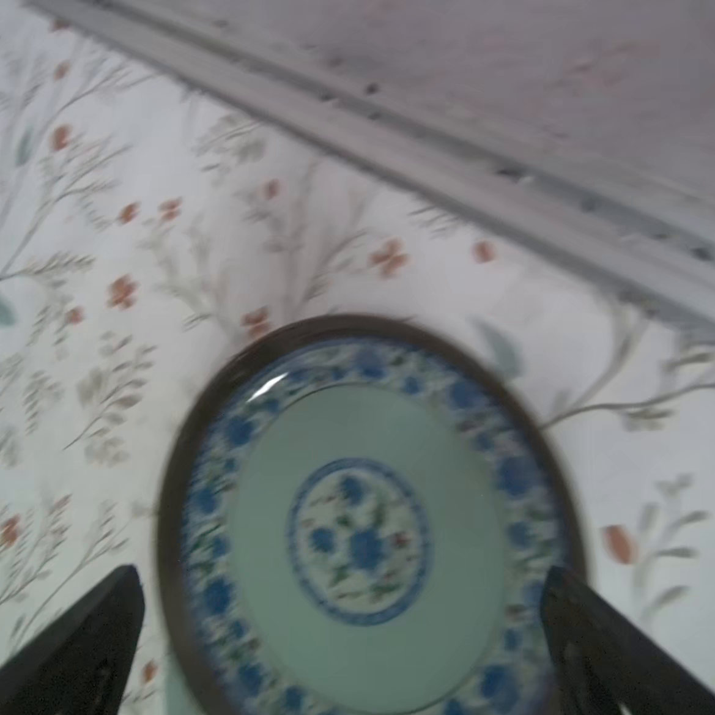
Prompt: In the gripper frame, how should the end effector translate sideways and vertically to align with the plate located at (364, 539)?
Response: 0.7 centimeters to the right, 3.6 centimeters down

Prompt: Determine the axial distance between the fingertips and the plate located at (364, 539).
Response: 4.6 centimeters

